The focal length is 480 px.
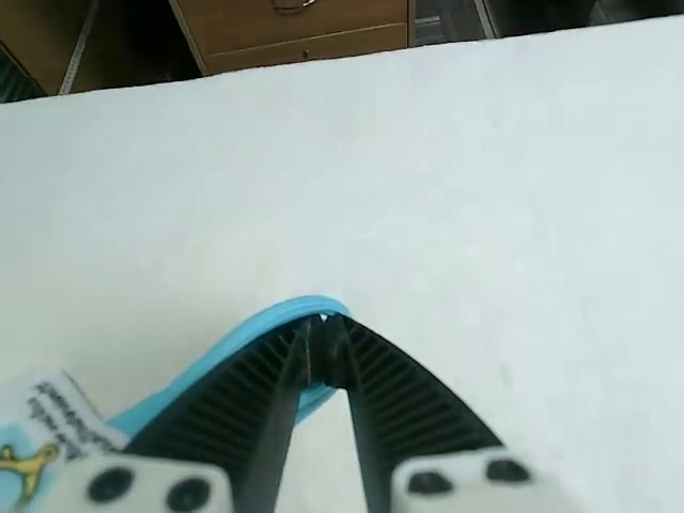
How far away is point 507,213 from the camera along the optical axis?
10.99 inches

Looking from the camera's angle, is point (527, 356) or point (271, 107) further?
point (271, 107)

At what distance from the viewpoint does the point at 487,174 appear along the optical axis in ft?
0.963

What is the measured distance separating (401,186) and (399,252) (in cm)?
4.7

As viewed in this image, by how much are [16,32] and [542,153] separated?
106.4 cm

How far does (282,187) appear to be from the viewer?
1.038ft

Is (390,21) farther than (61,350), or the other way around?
(390,21)

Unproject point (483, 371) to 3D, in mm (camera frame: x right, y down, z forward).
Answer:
(73, 60, 241)

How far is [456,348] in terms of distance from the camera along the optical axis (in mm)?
249

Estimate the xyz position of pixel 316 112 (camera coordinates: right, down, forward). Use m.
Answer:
(-0.015, -0.098, 0.343)

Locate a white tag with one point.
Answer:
(53, 417)

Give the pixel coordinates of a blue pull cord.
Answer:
(280, 322)

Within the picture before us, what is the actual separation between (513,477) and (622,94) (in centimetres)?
31.0

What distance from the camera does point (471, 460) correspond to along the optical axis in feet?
0.264

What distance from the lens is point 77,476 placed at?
0.074 meters

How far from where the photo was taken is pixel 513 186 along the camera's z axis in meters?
0.286

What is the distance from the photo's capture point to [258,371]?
107mm

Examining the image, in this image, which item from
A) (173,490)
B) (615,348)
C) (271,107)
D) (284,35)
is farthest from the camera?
(284,35)

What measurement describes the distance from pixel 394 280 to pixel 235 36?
0.896m
